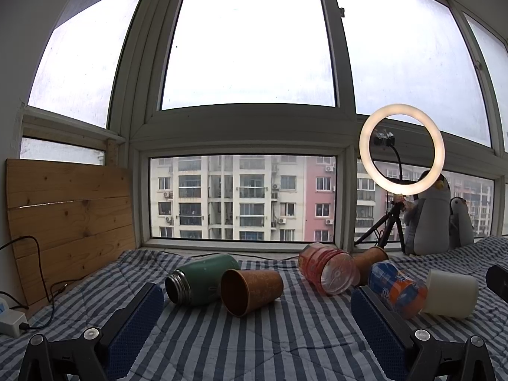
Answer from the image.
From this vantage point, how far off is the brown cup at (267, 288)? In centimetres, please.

33.2 cm

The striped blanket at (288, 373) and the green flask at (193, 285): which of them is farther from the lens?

the green flask

